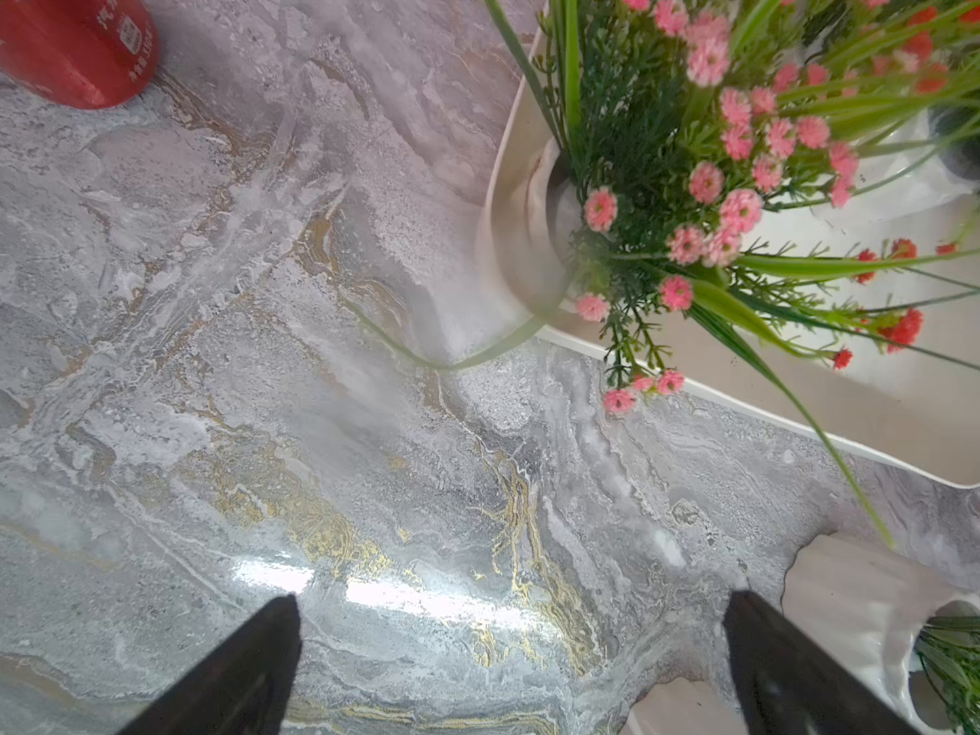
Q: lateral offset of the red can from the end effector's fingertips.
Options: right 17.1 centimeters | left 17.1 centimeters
left 17.1 centimeters
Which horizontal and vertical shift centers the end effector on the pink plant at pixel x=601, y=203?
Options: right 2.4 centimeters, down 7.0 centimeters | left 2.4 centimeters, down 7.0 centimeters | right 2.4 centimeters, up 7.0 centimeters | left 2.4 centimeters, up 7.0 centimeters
right 2.4 centimeters, up 7.0 centimeters
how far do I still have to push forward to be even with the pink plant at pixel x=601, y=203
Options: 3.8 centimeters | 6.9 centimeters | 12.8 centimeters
6.9 centimeters
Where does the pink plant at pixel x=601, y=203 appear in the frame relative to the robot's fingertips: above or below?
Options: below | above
above
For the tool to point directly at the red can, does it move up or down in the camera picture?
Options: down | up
up
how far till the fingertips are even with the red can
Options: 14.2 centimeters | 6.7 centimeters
14.2 centimeters
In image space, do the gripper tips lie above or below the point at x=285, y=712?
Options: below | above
above
